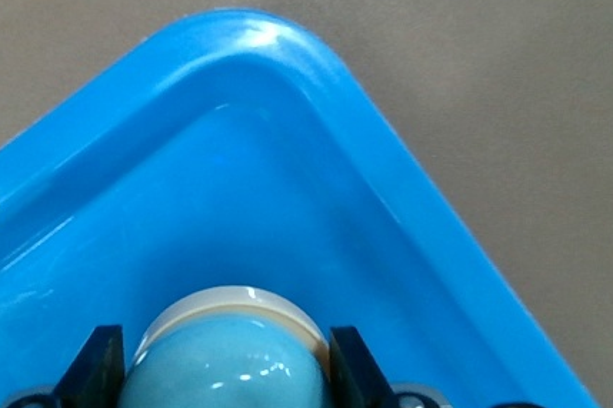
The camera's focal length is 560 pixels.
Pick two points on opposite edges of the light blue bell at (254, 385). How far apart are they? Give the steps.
Actual size ≈ 5.0 cm
Edges: (123, 385), (329, 385)
Size in pixels = 329 - 123 = 206 px
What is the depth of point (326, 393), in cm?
13.3
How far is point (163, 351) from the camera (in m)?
0.133
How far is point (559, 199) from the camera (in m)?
0.187
